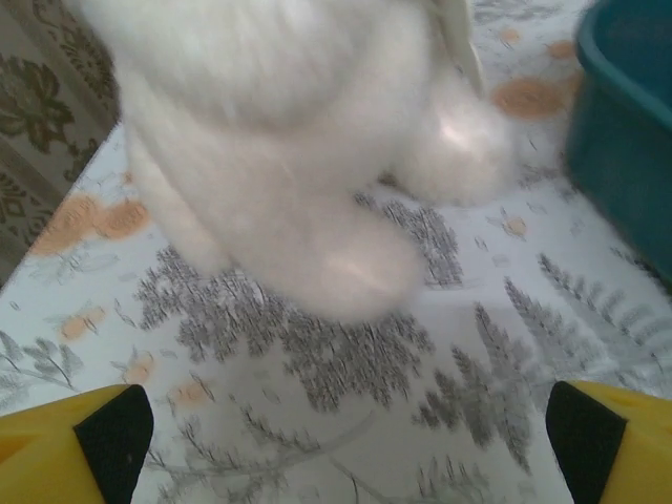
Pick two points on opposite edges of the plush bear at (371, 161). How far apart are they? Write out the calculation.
True size: about 16.1 cm
Endpoints: (129, 161), (513, 161)
Size in the image = 513 - 129 = 384 px
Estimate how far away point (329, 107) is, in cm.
10.8
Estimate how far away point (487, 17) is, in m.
0.296
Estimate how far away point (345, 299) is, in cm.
15.6
